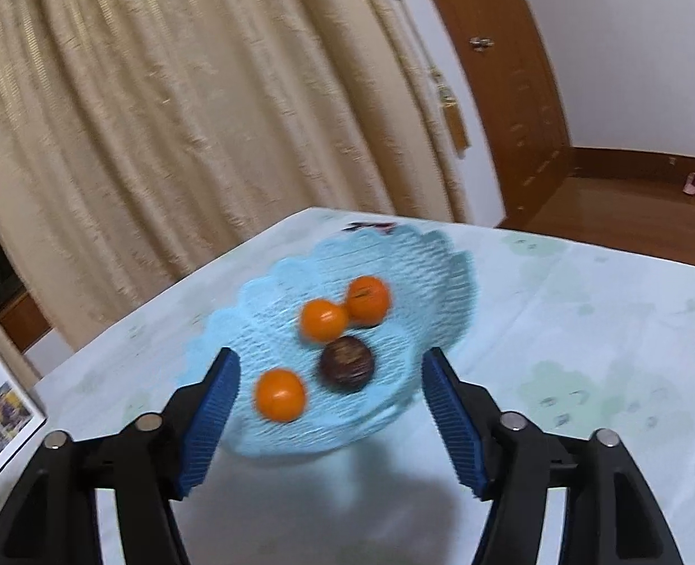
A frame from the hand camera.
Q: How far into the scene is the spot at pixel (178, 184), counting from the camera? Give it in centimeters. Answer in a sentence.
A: The camera sees the spot at pixel (178, 184) at a depth of 71.6 centimeters.
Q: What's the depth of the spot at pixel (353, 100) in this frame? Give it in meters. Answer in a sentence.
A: The spot at pixel (353, 100) sits 0.854 meters from the camera.
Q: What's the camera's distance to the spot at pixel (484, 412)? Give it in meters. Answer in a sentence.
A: Looking through the camera, the spot at pixel (484, 412) is about 0.081 meters away.
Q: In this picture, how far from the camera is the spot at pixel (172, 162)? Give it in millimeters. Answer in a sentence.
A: The spot at pixel (172, 162) is at a depth of 686 millimeters.
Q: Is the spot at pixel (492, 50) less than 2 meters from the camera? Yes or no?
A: Yes.
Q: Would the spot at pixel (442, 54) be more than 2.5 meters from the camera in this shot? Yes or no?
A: No.
